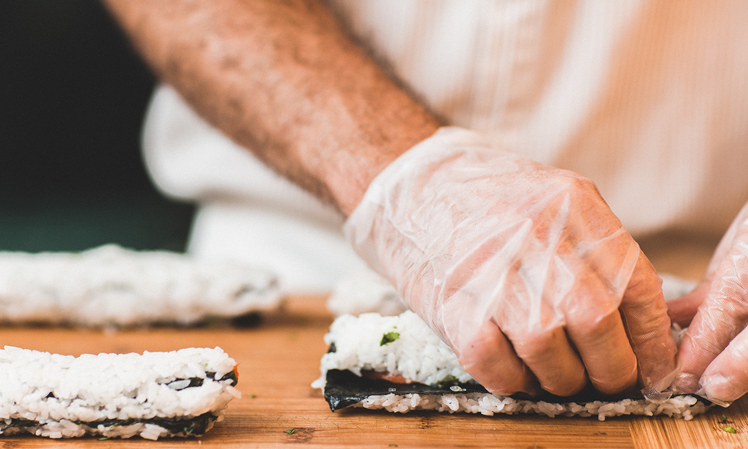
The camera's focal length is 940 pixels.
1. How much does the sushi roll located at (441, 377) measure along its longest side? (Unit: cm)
18.3 cm
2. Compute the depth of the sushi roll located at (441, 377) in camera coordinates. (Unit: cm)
44.6 cm
